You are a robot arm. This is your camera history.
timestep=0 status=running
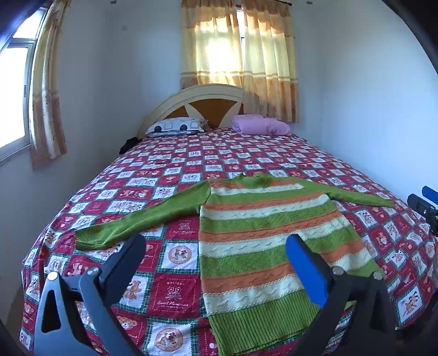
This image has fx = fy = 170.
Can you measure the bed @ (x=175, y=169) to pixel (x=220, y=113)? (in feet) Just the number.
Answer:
4.5
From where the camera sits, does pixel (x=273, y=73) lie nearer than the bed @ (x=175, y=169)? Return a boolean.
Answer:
False
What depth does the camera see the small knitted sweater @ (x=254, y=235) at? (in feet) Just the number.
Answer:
1.2
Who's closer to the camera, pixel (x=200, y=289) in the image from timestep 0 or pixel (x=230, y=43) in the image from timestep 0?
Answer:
pixel (x=200, y=289) in the image from timestep 0
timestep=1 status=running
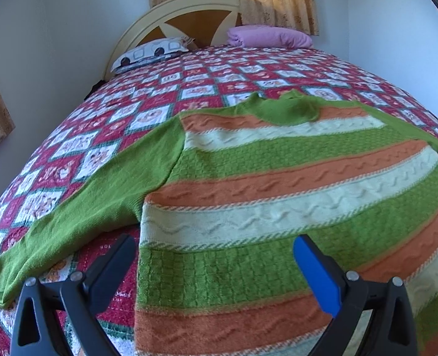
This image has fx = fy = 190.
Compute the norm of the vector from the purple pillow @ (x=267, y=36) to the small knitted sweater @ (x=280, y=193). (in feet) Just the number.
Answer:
4.0
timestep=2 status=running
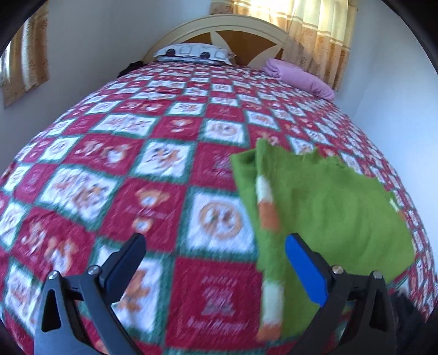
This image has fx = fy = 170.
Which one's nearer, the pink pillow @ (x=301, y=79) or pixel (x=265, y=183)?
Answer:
pixel (x=265, y=183)
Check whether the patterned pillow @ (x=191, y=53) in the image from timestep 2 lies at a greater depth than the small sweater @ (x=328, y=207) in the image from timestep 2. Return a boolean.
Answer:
True
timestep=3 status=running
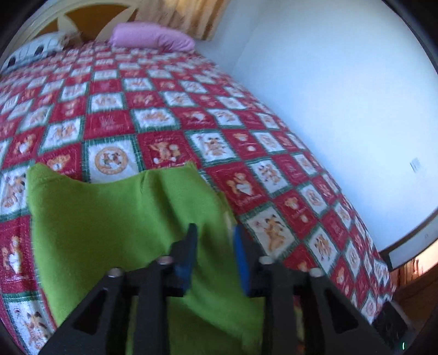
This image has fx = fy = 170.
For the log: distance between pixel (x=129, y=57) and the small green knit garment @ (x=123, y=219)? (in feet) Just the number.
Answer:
2.5
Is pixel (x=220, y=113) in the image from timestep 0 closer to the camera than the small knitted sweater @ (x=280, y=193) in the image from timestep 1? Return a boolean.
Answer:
False
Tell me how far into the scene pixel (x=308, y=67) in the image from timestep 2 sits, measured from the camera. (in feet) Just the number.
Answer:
3.7
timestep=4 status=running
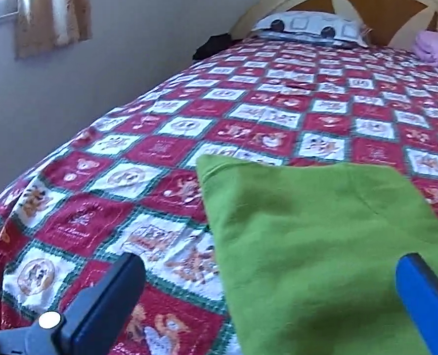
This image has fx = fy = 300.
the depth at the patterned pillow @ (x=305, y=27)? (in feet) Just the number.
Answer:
4.5
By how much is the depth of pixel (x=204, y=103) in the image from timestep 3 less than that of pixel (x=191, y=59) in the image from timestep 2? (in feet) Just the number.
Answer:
1.8
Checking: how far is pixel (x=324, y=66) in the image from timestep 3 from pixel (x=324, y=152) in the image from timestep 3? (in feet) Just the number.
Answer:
2.3
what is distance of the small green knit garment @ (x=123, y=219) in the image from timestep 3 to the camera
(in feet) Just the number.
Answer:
0.5
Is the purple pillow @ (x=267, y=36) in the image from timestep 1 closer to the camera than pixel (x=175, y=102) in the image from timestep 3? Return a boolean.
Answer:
False
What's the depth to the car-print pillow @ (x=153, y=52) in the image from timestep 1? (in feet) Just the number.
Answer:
3.4
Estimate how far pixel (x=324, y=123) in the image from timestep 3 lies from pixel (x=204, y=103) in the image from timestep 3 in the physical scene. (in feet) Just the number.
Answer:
3.5
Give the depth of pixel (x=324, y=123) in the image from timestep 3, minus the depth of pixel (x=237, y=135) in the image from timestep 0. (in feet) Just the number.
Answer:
-1.5
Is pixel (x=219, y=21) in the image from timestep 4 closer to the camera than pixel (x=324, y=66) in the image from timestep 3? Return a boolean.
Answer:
False
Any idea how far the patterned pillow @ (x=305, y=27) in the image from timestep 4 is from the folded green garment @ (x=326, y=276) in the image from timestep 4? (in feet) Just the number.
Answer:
4.9
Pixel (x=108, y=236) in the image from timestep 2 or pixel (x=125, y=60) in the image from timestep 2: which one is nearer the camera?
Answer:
pixel (x=108, y=236) in the image from timestep 2
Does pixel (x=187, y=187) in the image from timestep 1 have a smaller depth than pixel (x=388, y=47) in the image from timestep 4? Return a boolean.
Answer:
True
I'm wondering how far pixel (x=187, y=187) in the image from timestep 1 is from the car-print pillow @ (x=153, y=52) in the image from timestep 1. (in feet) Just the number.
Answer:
4.3
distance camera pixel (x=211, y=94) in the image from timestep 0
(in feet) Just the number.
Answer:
5.7
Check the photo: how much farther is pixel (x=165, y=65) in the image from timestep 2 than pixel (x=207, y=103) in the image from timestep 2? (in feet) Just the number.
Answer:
1.5
